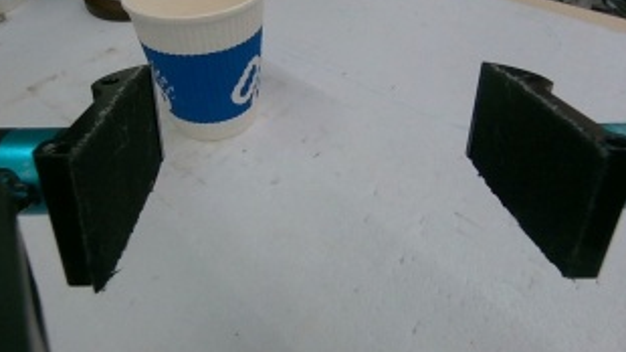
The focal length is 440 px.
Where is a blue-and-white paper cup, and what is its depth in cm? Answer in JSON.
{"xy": [192, 1], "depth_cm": 27.5}
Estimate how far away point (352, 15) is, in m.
0.400
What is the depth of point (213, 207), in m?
0.237
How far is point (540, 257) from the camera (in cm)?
20.7
